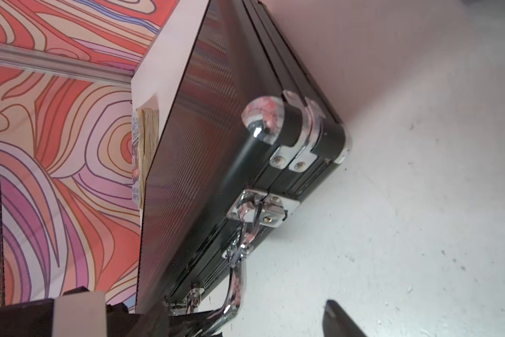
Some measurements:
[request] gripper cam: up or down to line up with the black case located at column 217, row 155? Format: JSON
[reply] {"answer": "up"}
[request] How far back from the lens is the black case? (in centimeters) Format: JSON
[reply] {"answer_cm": 15.4}
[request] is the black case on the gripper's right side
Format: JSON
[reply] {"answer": false}
